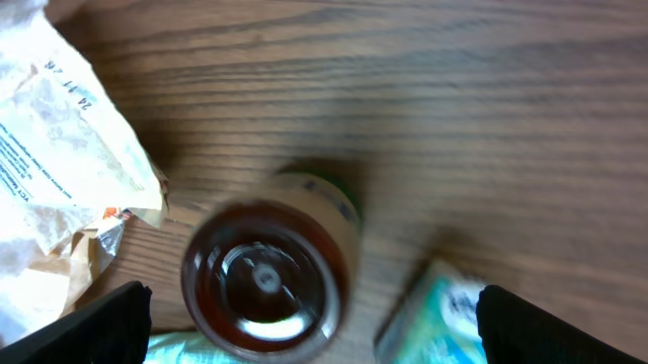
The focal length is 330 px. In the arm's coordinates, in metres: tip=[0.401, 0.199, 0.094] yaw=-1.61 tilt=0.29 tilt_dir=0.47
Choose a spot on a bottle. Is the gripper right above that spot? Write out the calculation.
Bottle: pixel (270, 261)
Spot straight below the gripper: (326, 278)
Offset right in the image: about -0.019 m
Offset up in the image: about 0.005 m
Image right, in the arm's axes = (cos(yaw), sin(yaw)) = (cos(-1.61), sin(-1.61)) = (-0.039, -0.999)
Image up, in the arm's axes = (-sin(yaw), cos(yaw)) = (0.999, -0.039)
Move = offset right * image right + offset up * image up = -0.019 * (-0.039, -0.999) + 0.005 * (0.999, -0.039) = (0.006, 0.019) m
Target = tip + move = (0.401, 0.199) + (0.006, 0.019) = (0.407, 0.218) m
Distance to move = sqrt(0.006^2 + 0.019^2) = 0.01992 m
Lined up (within 0.02 m)? 0.01992 < 0.02, so yes
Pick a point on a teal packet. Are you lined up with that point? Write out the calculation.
Teal packet: pixel (430, 335)
Spot straight below the gripper: (326, 278)
Offset right in the image: about 0.046 m
Offset up in the image: about -0.055 m
Image right, in the arm's axes = (cos(yaw), sin(yaw)) = (cos(-1.61), sin(-1.61)) = (-0.039, -0.999)
Image up, in the arm's axes = (-sin(yaw), cos(yaw)) = (0.999, -0.039)
Move = offset right * image right + offset up * image up = 0.046 * (-0.039, -0.999) + (-0.055) * (0.999, -0.039) = (-0.057, -0.044) m
Target = tip + move = (0.401, 0.199) + (-0.057, -0.044) = (0.344, 0.155) m
Distance to move = sqrt((-0.057)^2 + (-0.044)^2) = 0.072 m
Lined up (within 0.02 m)? 0.072 >= 0.02, so no
